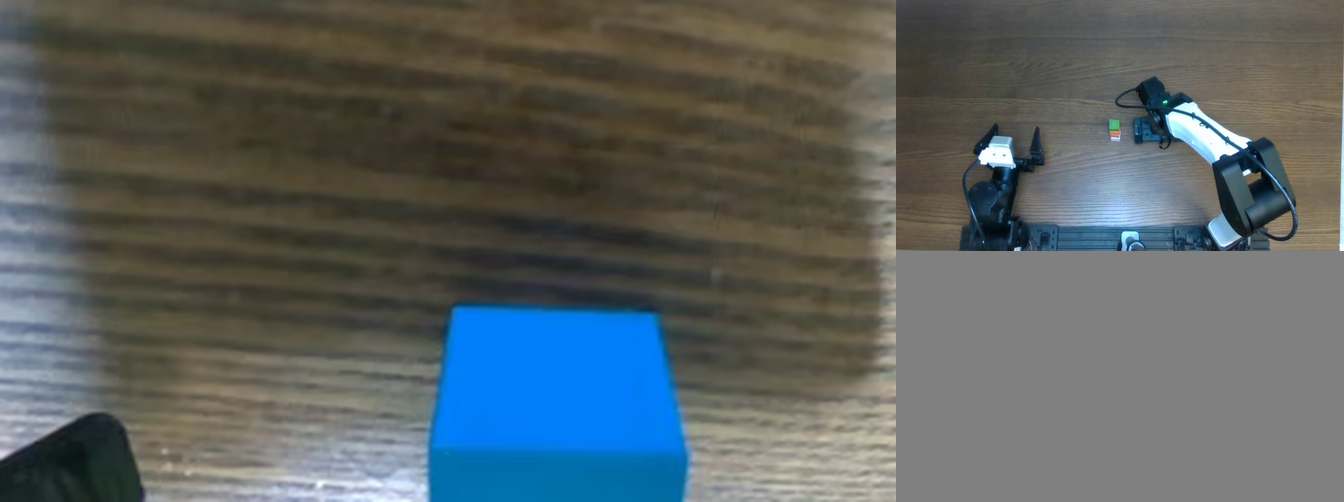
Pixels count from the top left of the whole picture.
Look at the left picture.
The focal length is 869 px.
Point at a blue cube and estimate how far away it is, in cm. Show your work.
Location: (556, 476)
Opposite edges: (429, 471), (689, 471)
Size in pixels = 689 - 429 = 260 px
Actual size ~ 2.5 cm
Depth = focal length * actual size / size in pixels = 869 * 2.5 / 260 = 8.4 cm
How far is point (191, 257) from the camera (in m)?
0.104
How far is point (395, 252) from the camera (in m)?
0.104
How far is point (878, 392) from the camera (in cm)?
11.3
